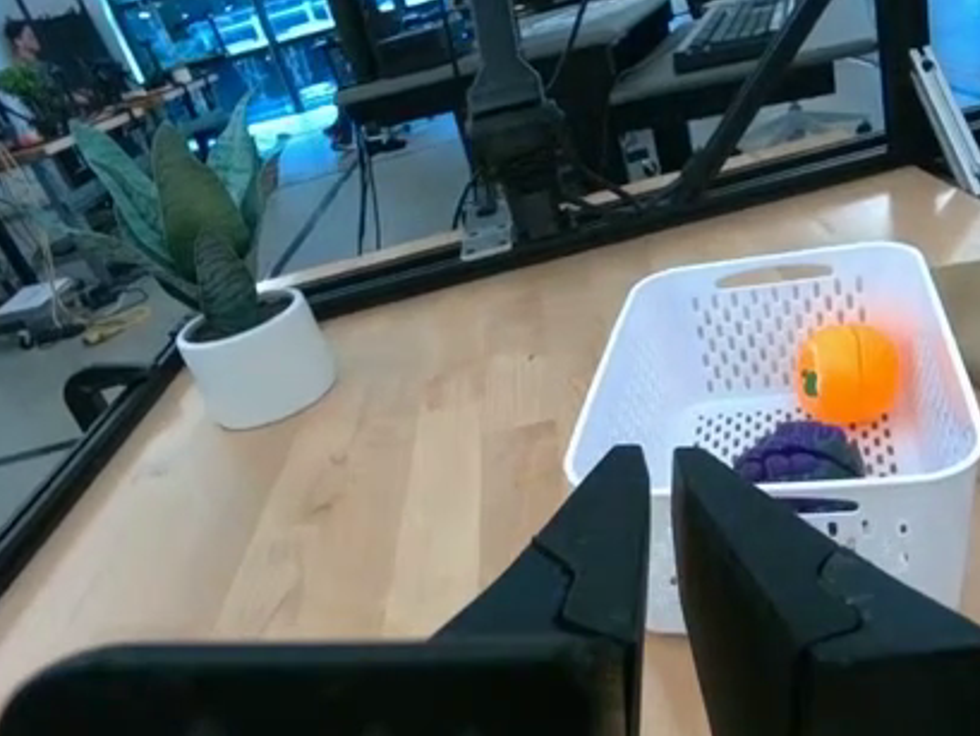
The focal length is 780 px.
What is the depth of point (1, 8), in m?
3.837
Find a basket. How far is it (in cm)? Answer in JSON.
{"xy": [696, 370], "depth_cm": 43.1}
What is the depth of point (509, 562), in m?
0.387
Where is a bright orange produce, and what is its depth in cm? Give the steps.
Location: (851, 360)
Endpoints: (796, 373), (899, 373)
Size in the image = 899 - 796 = 103 px
Real size: about 4.9 cm
Depth = focal length * real size / size in the image = 780 * 4.9 / 103 = 37.1 cm
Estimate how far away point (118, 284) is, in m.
3.727
